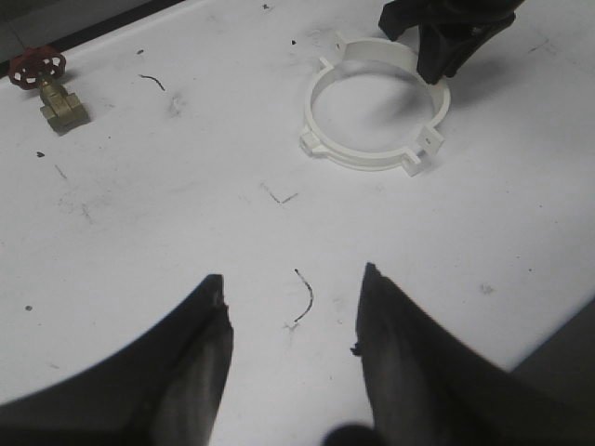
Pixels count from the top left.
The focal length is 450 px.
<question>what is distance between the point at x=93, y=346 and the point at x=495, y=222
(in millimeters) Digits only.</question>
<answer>331</answer>
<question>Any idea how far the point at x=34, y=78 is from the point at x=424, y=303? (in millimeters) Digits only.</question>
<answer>416</answer>
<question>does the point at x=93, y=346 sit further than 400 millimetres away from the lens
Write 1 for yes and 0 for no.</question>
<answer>0</answer>
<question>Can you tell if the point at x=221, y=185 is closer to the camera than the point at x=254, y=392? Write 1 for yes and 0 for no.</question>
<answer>0</answer>
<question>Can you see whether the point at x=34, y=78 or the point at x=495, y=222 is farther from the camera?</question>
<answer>point at x=34, y=78</answer>
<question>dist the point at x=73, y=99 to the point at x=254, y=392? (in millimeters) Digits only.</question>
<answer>301</answer>
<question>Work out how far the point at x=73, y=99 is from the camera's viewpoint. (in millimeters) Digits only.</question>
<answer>417</answer>
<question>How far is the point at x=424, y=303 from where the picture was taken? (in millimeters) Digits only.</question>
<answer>351</answer>
